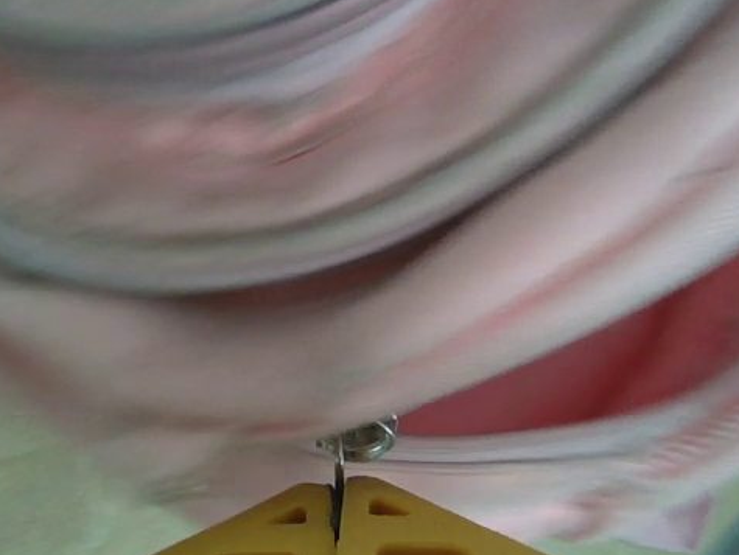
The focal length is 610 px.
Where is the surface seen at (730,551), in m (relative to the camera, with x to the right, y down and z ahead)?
(0.214, 0.163, 0.370)

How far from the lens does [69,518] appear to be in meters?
0.208

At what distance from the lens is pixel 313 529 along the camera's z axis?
75mm

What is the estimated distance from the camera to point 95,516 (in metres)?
0.213

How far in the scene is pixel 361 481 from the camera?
0.293 ft

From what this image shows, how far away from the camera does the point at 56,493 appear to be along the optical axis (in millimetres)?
208

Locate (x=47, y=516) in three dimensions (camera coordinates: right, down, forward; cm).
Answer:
(-11.4, 8.5, 20.5)

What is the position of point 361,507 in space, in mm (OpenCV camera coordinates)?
(-1, 31, 81)

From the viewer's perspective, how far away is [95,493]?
0.704ft

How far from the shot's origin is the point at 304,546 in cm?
7.0

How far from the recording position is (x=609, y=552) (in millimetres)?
324

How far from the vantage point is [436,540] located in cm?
7.2
